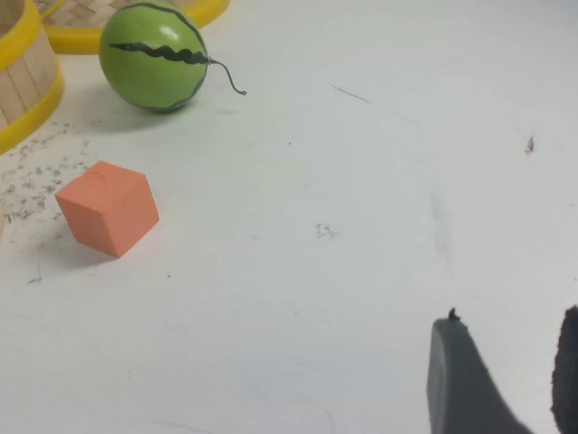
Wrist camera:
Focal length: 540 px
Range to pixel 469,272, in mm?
281 millimetres
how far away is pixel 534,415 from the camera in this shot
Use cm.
22.4 centimetres
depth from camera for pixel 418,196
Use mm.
327 millimetres
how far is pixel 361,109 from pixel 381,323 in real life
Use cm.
19.2 centimetres
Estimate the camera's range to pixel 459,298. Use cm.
27.0 centimetres
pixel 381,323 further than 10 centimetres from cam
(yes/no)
yes
